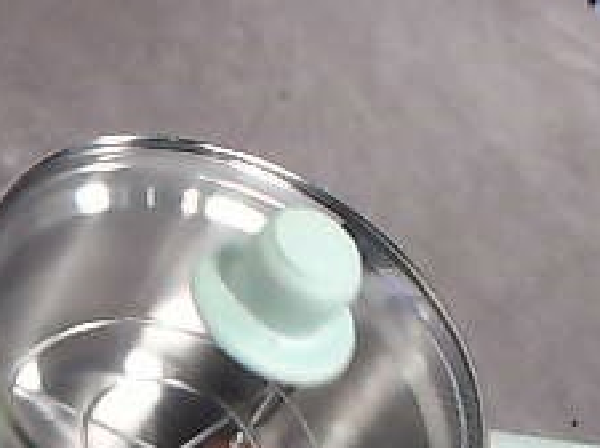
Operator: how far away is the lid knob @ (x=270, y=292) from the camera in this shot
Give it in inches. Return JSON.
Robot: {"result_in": 12.4}
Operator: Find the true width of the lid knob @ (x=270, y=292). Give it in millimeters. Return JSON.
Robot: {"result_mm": 43}
